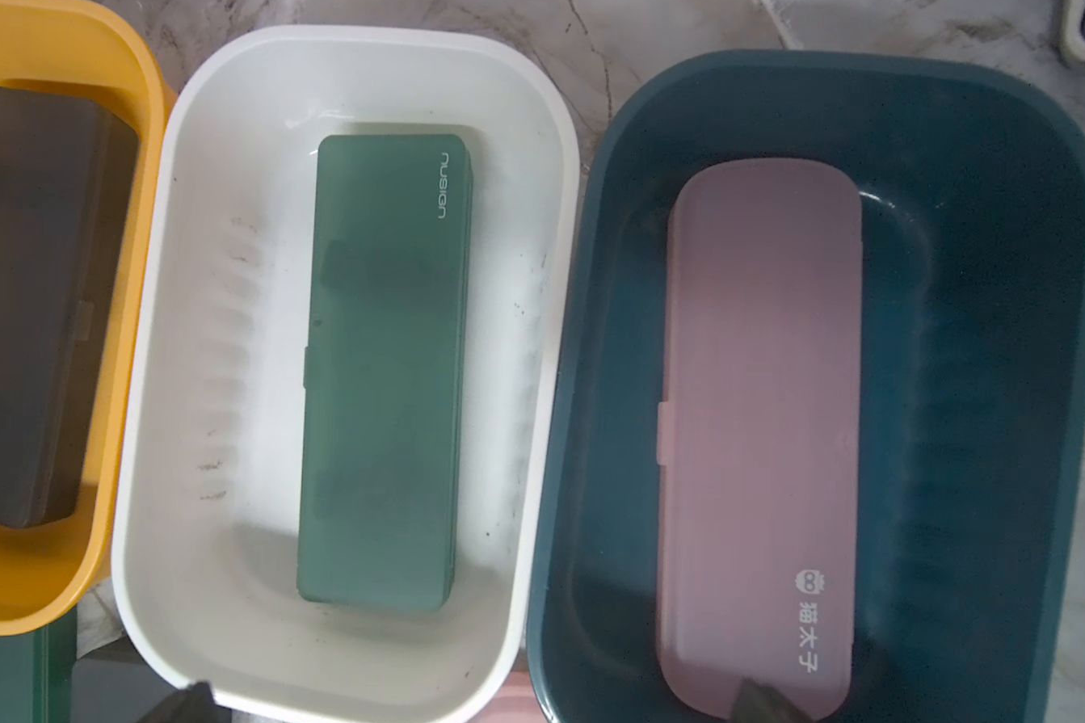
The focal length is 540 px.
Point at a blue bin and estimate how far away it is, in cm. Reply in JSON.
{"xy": [969, 161], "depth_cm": 20.0}
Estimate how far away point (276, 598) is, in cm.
26.6
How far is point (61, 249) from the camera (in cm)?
25.8
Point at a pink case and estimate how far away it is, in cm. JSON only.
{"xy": [759, 411], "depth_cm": 22.1}
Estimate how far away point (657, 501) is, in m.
0.24
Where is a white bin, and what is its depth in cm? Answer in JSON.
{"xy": [345, 670], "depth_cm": 22.4}
